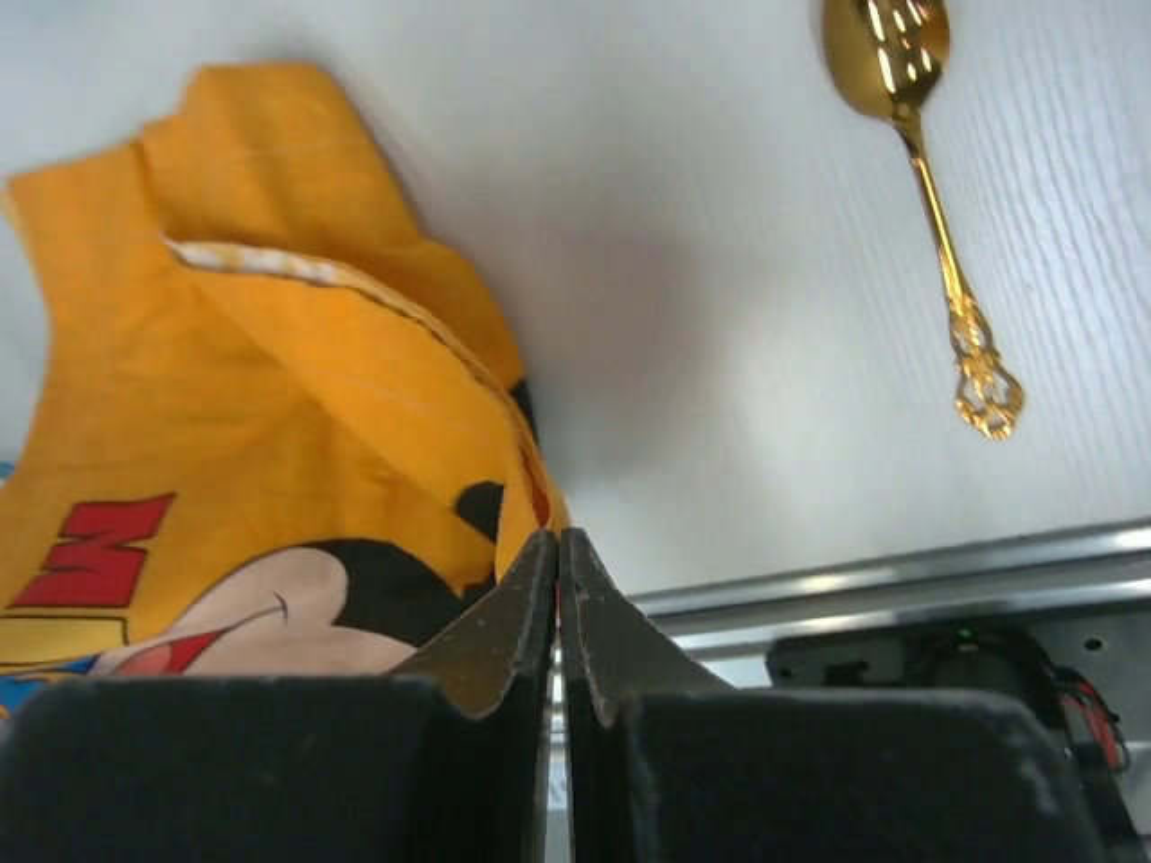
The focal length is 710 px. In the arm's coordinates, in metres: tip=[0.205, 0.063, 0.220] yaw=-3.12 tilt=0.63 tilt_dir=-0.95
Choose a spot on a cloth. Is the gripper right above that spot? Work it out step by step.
Cloth: pixel (281, 468)
Spot straight below the gripper: (730, 334)
Offset right in the image ≈ -0.249 m
Offset up in the image ≈ -0.097 m
Image right, in the arm's axes = (cos(yaw), sin(yaw)) = (cos(-3.12), sin(-3.12)) = (-1.000, -0.022)
Image up, in the arm's axes = (-sin(yaw), cos(yaw)) = (0.022, -1.000)
Move = offset right * image right + offset up * image up = -0.249 * (-1.000, -0.022) + (-0.097) * (0.022, -1.000) = (0.247, 0.102) m
Goal = tip + move = (0.205, 0.063) + (0.247, 0.102) = (0.452, 0.165) m
Distance to move = sqrt(0.247^2 + 0.102^2) = 0.267 m
Lined up (within 0.02 m)? 0.267 >= 0.02, so no
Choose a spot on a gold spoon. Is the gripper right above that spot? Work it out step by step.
Gold spoon: pixel (885, 45)
Spot straight below the gripper: (730, 334)
Offset right in the image ≈ 0.050 m
Offset up in the image ≈ 0.117 m
Image right, in the arm's axes = (cos(yaw), sin(yaw)) = (cos(-3.12), sin(-3.12)) = (-1.000, -0.022)
Image up, in the arm's axes = (-sin(yaw), cos(yaw)) = (0.022, -1.000)
Move = offset right * image right + offset up * image up = 0.050 * (-1.000, -0.022) + 0.117 * (0.022, -1.000) = (-0.047, -0.118) m
Goal = tip + move = (0.205, 0.063) + (-0.047, -0.118) = (0.158, -0.055) m
Distance to move = sqrt((-0.047)^2 + (-0.118)^2) = 0.127 m
Lined up (within 0.02 m)? 0.127 >= 0.02, so no
